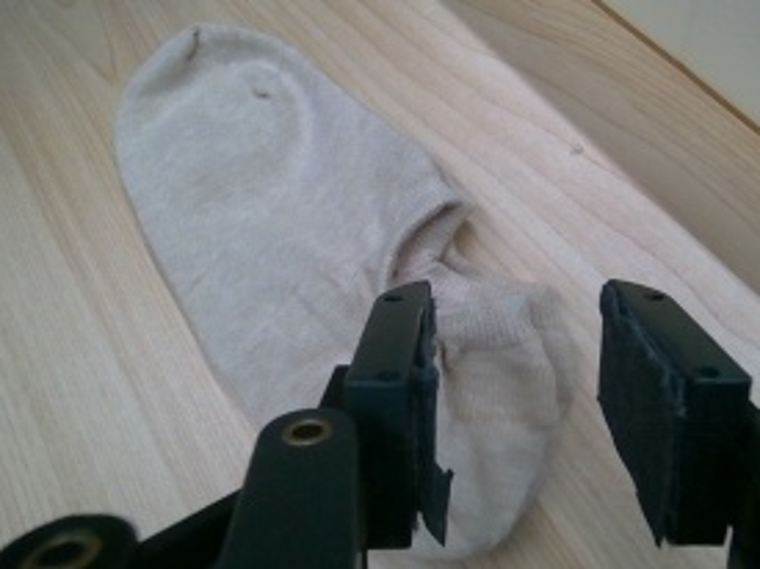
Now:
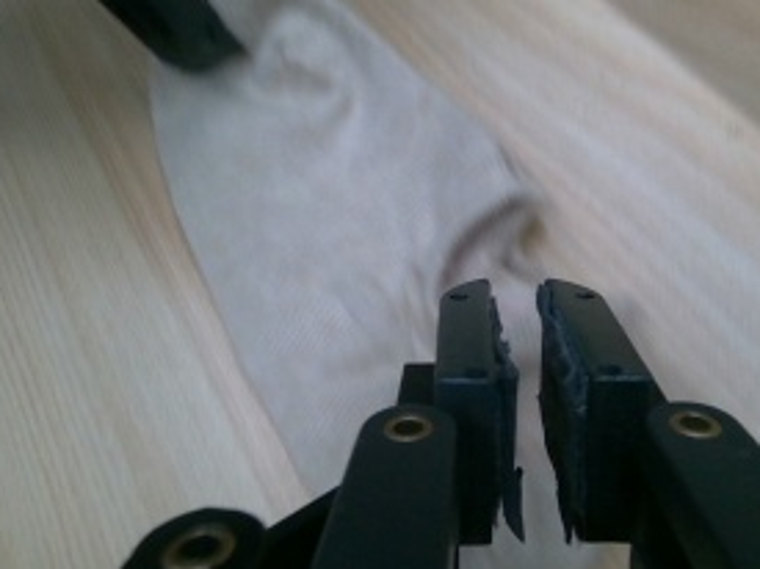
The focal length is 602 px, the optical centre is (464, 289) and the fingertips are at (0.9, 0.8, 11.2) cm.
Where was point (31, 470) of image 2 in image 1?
out of view
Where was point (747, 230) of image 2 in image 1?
[583, 232]
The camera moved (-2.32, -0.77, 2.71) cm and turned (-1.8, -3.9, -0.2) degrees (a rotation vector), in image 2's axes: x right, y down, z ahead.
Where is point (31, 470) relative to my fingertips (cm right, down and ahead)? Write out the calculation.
Same point in image 1: out of view, so can't triangulate
Depth ≈ 15.2 cm
Right of the camera ≈ -11.1 cm
Down from the camera ≈ 4.7 cm
From the fingertips = (right, down, depth) - fingertips = (-11.1, 4.7, 15.2) - (0.9, 0.8, 11.2) = (-12.0, 3.9, 4.0) cm
Is that point where the fingertips would close? no
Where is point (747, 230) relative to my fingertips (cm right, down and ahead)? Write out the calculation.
Same point in image 1: (583, 232)
Lens distortion: small
With the camera's turn undone = (583, 232) rotated by (1.8, 3.9, 0.2) degrees = (627, 212)
Parallax in x = 627 - 747 = -120 px
Pixels from centre = 627 - 464 = 163 px
Depth = (focal length * move right - pixels from centre * move ahead) / parallax = (602 * (-2.32) - 163 * 2.71) / (-120) = (-1396.64 - 441.73) / (-120) = -1838.37 / (-120) = 15.3 cm
Right of the camera = (x - centre x) * depth / focal length = (747 - 464) * 15.3 / 602 = 7.2 cm
Down from the camera = (y - centre y) * depth / focal length = (230 - 289) * 15.3 / 602 = -1.5 cm
From the fingertips = (right, down, depth) - fingertips = (7.2, -1.5, 15.3) - (0.9, 0.8, 11.2) = (6.3, -2.3, 4.1) cm
Is that point where the fingertips would close? no
